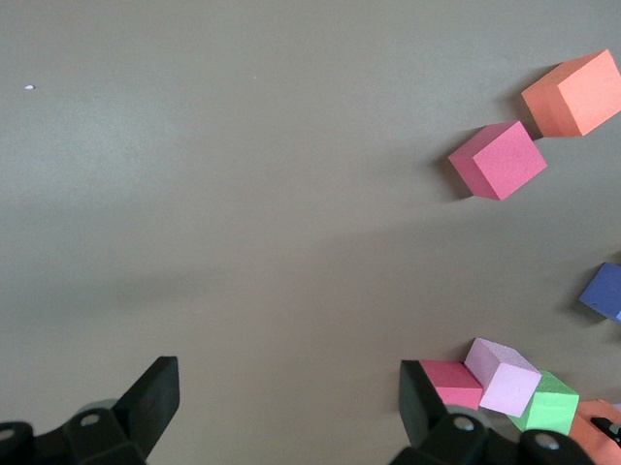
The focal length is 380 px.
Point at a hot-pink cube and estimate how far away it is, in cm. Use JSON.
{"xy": [498, 160], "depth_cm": 38.7}
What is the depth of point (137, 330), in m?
0.460
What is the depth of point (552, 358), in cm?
51.7
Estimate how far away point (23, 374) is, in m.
0.461
